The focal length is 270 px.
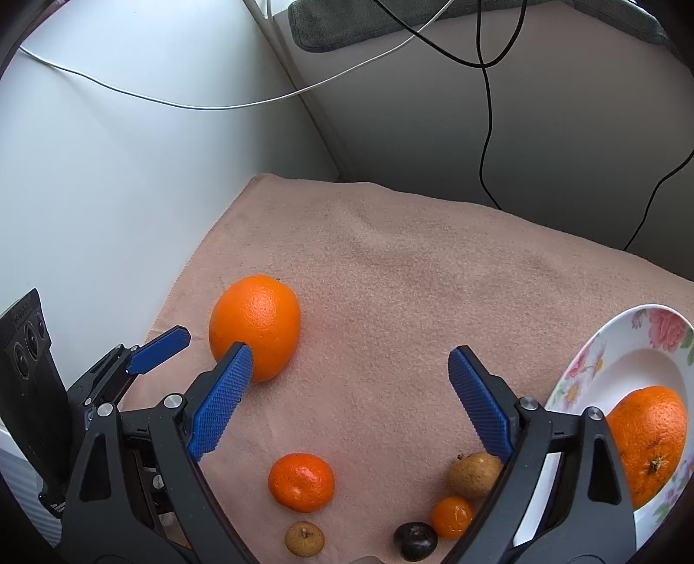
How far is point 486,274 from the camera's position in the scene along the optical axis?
16.4 centimetres

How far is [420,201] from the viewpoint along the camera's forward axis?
0.215 meters

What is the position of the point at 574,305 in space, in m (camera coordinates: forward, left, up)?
(0.130, -0.151, -0.021)

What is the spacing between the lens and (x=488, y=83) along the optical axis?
192mm

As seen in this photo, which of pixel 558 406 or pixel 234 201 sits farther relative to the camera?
pixel 234 201

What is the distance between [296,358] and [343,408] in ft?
0.171

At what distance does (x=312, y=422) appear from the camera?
6.26 inches

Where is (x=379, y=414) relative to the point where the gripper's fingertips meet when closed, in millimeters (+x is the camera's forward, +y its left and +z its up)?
(19, -18, -51)

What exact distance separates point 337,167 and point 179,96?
31.3cm

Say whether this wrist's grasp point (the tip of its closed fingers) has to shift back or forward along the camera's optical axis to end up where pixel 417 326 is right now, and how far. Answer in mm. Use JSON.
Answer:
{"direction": "forward", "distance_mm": 37}

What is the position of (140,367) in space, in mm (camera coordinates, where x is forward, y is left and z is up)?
(143, 154, -69)

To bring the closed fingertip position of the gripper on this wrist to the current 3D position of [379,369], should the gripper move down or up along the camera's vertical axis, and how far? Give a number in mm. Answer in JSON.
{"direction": "down", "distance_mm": 25}

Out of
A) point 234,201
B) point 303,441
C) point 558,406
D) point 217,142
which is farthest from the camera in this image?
point 234,201

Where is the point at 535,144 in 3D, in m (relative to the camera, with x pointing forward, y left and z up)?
(0.219, -0.208, 0.145)

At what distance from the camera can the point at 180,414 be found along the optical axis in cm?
6.2

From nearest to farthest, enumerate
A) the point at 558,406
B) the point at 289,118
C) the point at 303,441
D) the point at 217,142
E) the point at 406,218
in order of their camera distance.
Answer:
the point at 558,406 < the point at 303,441 < the point at 406,218 < the point at 217,142 < the point at 289,118

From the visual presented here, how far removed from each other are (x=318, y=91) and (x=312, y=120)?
6.6cm

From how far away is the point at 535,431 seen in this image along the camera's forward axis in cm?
5.3

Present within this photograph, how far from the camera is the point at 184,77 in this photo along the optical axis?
0.194 metres

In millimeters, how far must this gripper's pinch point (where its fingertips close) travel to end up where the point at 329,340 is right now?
59

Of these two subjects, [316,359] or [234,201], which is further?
[234,201]

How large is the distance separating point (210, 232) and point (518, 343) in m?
0.334

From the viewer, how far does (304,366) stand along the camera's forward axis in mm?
182

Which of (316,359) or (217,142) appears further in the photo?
(217,142)

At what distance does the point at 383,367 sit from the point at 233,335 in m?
0.097

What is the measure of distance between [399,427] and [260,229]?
229 mm

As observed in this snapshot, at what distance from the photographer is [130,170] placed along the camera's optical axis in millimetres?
189
